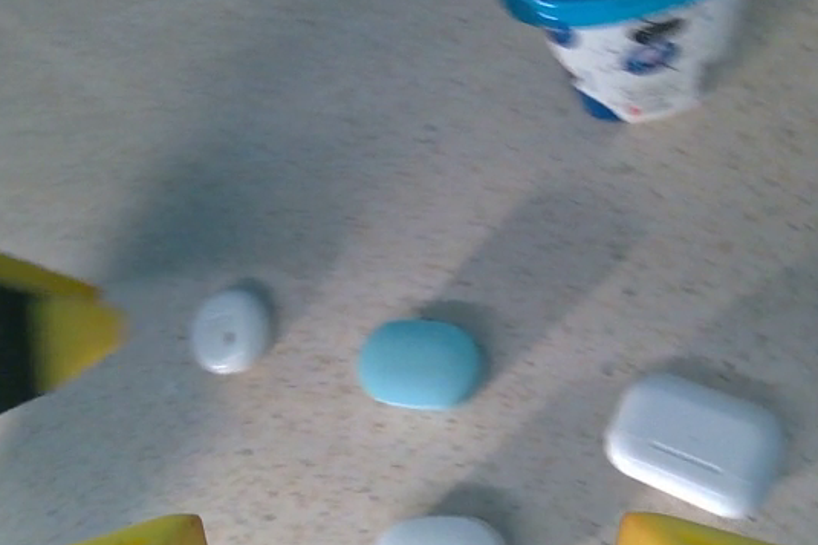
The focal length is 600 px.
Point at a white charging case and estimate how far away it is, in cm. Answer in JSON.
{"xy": [702, 446], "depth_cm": 22.2}
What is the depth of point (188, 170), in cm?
40.9
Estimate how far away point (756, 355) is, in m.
0.242
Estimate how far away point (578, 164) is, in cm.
29.4
